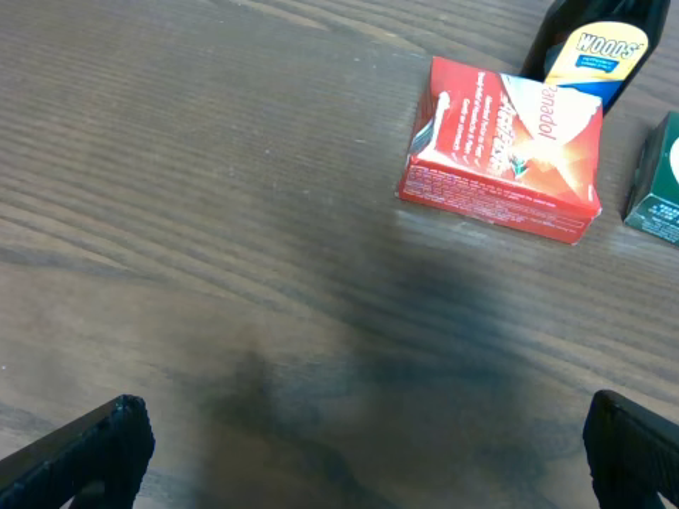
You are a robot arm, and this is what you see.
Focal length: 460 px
If the gripper moved sideways into the dark bottle at column 600, row 34, which side of the gripper, right or left, would trail behind the contact, as the camera sees it? left
I want a half-size crop that includes the dark bottle at column 600, row 34. Which half do I discard, right or left? left
